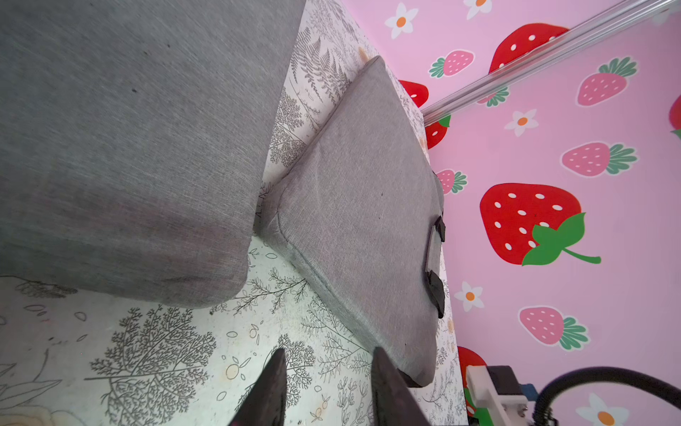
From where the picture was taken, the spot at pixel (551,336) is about 18 inches away.
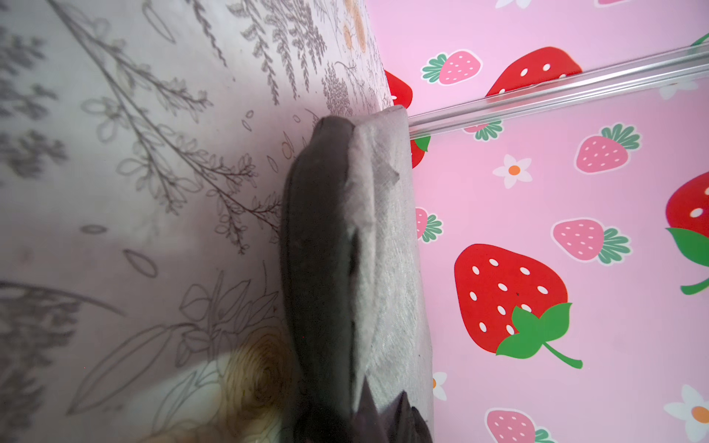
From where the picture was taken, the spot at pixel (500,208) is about 18 inches away.
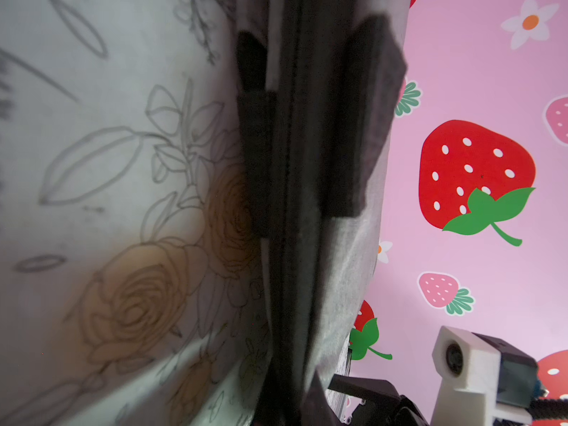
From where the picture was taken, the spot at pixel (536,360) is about 15 inches away.
